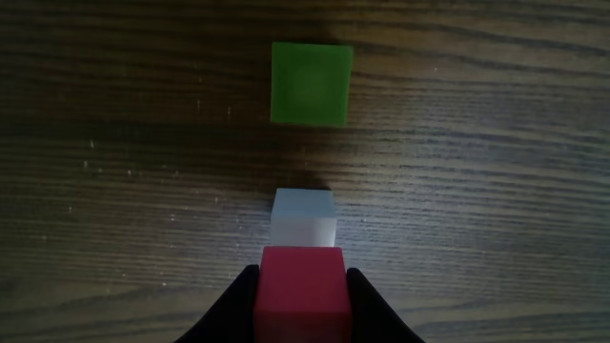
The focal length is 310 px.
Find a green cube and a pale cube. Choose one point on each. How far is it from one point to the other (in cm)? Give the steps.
Green cube: pixel (312, 82), depth ≈ 10.2 cm
Pale cube: pixel (305, 218), depth ≈ 11.9 cm
Offset across the image ≈ 4.8 cm
Depth offset = 11.9 − 10.2 = 1.7 cm
Straight-line distance = √(offset across the image² + depth offset²) = √(4.8² + 1.7²) = 5.1 cm
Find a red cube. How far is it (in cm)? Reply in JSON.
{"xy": [300, 297], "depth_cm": 8.1}
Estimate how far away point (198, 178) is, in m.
0.143
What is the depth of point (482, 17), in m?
0.117
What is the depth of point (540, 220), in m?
0.147
